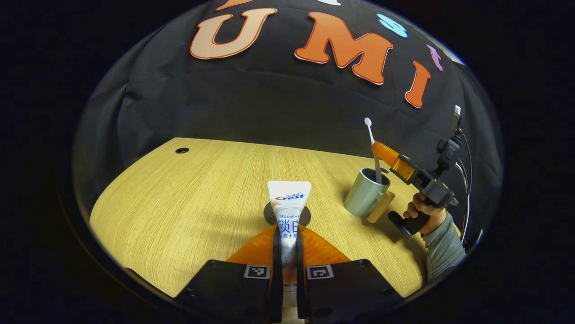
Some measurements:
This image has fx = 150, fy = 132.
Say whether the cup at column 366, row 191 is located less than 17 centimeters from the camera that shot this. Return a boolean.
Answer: false
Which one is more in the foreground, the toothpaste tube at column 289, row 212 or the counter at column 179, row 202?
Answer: toothpaste tube
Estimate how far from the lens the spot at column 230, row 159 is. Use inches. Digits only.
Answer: 18.2
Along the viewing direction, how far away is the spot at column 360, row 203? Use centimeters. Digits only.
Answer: 28.9
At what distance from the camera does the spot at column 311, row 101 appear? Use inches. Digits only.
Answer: 21.3
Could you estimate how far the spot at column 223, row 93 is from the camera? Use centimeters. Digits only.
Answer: 47.3
